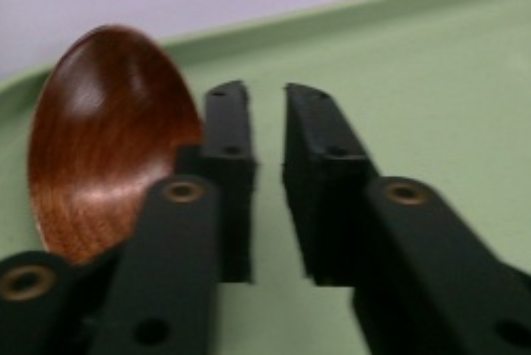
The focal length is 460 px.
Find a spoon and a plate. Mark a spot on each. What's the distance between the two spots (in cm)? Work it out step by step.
Spoon: pixel (117, 120), depth ≈ 11.4 cm
Plate: pixel (491, 73), depth ≈ 16.4 cm
Gap across the image ≈ 12.4 cm
Depth gap = 16.4 - 11.4 = 5.0 cm
Straight-line distance = √(gap across the image² + depth gap²) = √(12.4² + 5.0²) = 13.4 cm
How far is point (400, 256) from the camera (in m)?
0.059
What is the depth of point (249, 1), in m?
0.163
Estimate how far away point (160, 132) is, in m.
0.116
